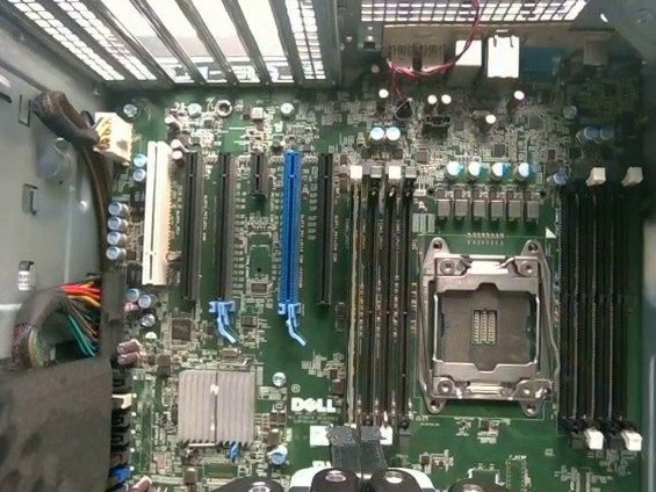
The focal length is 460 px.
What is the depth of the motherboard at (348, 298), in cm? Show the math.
True size ~ 30.5 cm
Edges: (127, 298), (635, 298)
Size in the image = 635 - 127 = 508 px
Depth = focal length * true size / size in the image = 460 * 30.5 / 508 = 27.6 cm
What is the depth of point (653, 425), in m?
0.256
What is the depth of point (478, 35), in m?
0.251
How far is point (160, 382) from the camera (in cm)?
28.2
